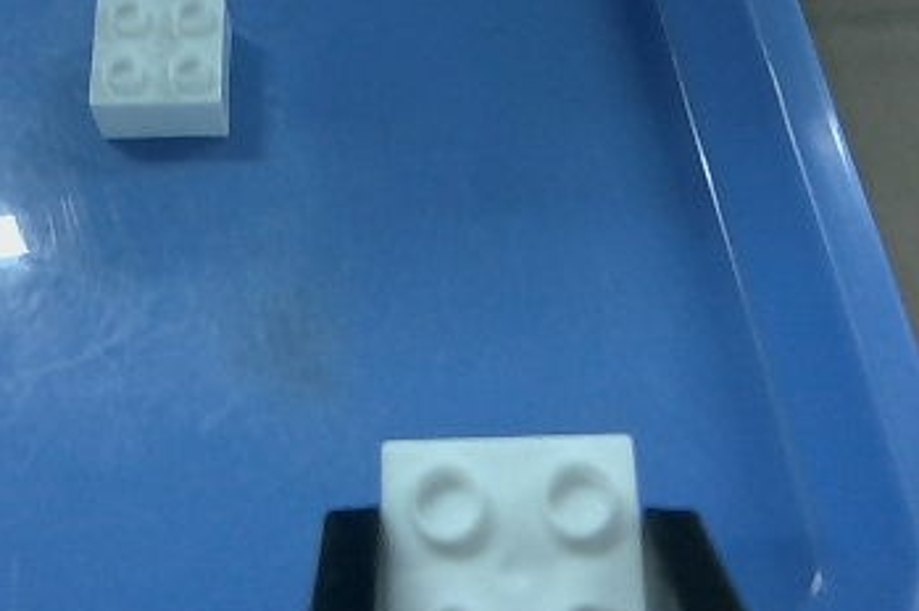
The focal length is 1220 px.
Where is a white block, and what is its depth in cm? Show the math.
Pixel: (512, 567)
Edge pixels: (382, 580), (640, 572)
Size in the image = √((640 - 382)² + (580 - 572)²) = 258 px
Actual size ≈ 3.1 cm
Distance from the camera = focal length × actual size / size in the image = 1220 × 3.1 / 258 = 14.7 cm
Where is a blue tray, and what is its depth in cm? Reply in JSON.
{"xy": [27, 393], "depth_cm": 28.3}
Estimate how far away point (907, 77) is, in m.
0.33
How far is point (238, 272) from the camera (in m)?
0.30
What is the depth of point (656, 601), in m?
0.14
